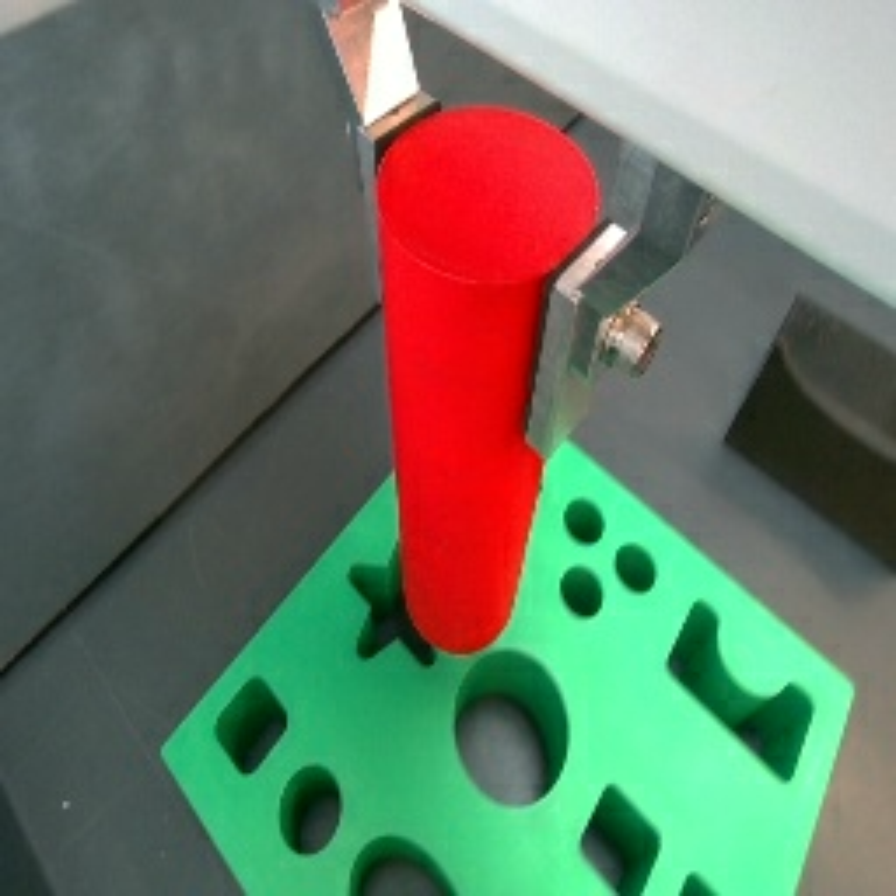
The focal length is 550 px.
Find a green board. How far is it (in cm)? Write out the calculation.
Pixel: (691, 740)
Opposite edges: (229, 670), (834, 670)
Span in the image = 834 − 229 = 605 px
Physical span ≈ 28.8 cm
Distance from the camera = focal length × physical span / span in the image = 550 × 28.8 / 605 = 26.2 cm
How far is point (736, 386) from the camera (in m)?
0.41
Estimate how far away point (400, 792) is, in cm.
23.3
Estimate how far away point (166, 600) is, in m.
0.32
